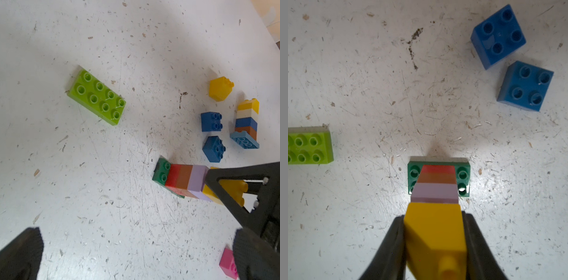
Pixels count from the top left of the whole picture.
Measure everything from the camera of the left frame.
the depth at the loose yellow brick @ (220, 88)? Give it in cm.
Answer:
I'd estimate 36.5 centimetres.
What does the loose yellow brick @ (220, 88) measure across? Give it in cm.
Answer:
Something like 4.2 centimetres.
